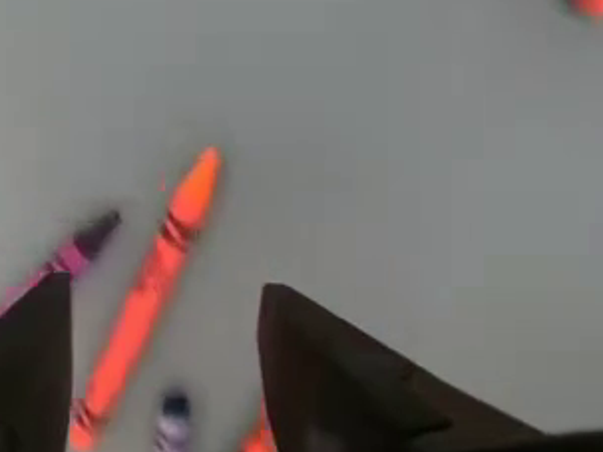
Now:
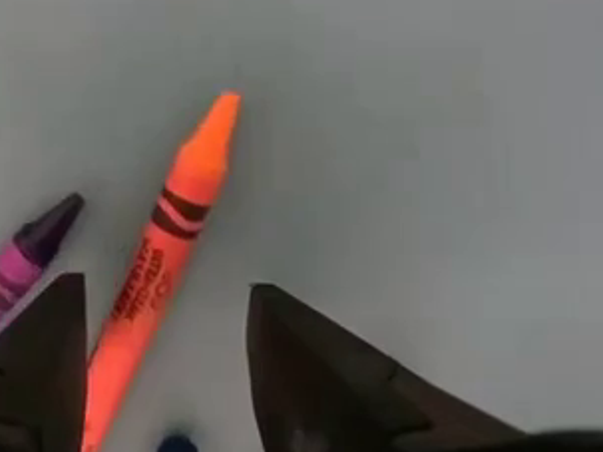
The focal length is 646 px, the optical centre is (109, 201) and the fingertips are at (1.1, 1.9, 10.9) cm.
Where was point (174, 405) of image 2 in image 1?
[175, 367]
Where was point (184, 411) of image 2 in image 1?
[182, 372]
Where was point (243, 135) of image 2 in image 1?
[224, 179]
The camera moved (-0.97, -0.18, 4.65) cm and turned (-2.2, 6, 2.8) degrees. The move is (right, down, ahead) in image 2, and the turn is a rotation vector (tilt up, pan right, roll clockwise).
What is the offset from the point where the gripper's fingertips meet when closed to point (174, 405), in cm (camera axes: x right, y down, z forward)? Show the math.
Same point in image 1: (175, 367)
Lens distortion: small
Corrected for the turn = (175, 367) rotated by (2.2, -6, -2.8) degrees = (114, 338)
Shift in y = 338 - 405 = -67 px
Pixels from centre = 338 - 201 = 137 px
Depth = (focal length * move down - pixels from centre * move ahead) / shift = (646 * (-0.18) - 137 * 4.65) / (-67) = (-116.28 - 637.05) / (-67) = -753.33 / (-67) = 11.2 cm
Right of the camera = (x - centre x) * depth / focal length = (174 - 109) * 11.2 / 646 = 1.1 cm
Down from the camera = (y - centre y) * depth / focal length = (405 - 201) * 11.2 / 646 = 3.5 cm
Offset = (right, down, depth) - fingertips = (1.1, 3.5, 11.2) - (1.1, 1.9, 10.9) = (0.0, 1.6, 0.3) cm
Between the fingers? maybe
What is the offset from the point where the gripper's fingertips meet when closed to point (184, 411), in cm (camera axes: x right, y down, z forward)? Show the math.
Same point in image 1: (182, 372)
Lens distortion: small
Corrected for the turn = (182, 372) rotated by (2.2, -6, -2.8) degrees = (121, 343)
Shift in y = 343 - 411 = -68 px
Pixels from centre = 343 - 201 = 142 px
Depth = (focal length * move down - pixels from centre * move ahead) / shift = (646 * (-0.18) - 142 * 4.65) / (-68) = (-116.28 - 660.3) / (-68) = -776.58 / (-68) = 11.4 cm
Right of the camera = (x - centre x) * depth / focal length = (184 - 109) * 11.4 / 646 = 1.3 cm
Down from the camera = (y - centre y) * depth / focal length = (411 - 201) * 11.4 / 646 = 3.7 cm
Offset = (right, down, depth) - fingertips = (1.3, 3.7, 11.4) - (1.1, 1.9, 10.9) = (0.2, 1.8, 0.5) cm
Between the fingers? no
